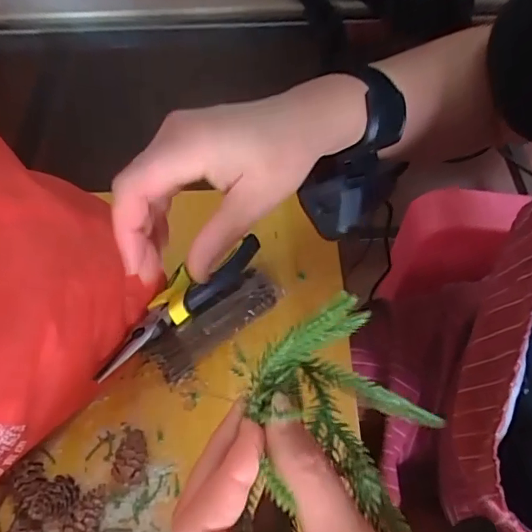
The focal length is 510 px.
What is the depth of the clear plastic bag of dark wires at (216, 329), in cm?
39.4
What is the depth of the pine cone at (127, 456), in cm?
34.0
